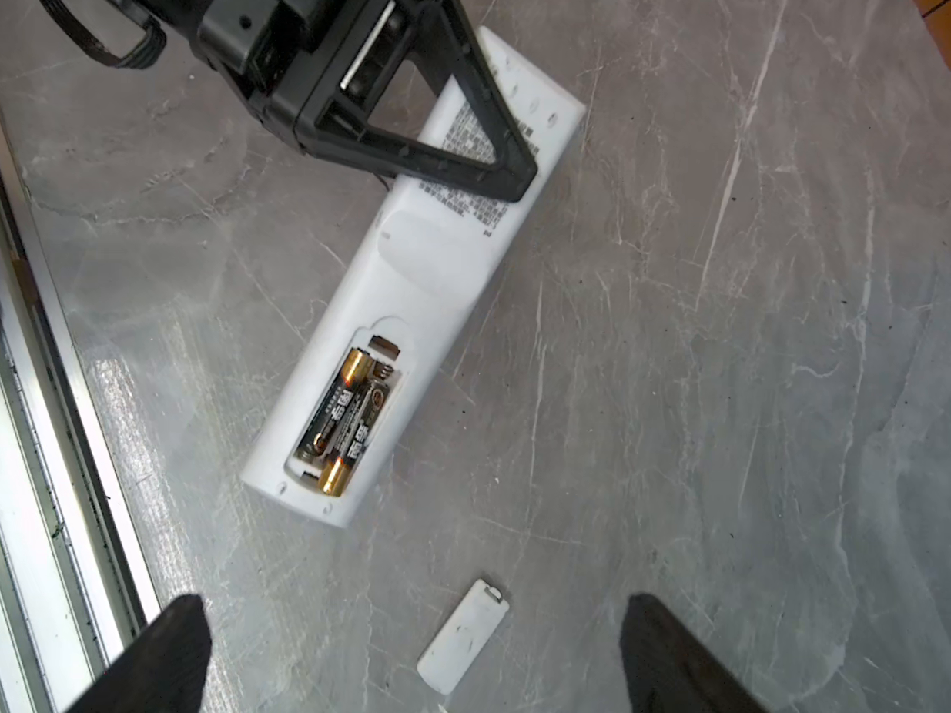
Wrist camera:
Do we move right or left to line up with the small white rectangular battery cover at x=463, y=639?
Right.
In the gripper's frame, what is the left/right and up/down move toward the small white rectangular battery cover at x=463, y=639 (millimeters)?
Right 25 millimeters, down 199 millimeters.
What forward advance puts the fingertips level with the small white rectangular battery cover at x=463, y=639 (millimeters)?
Approx. 129 millimeters.
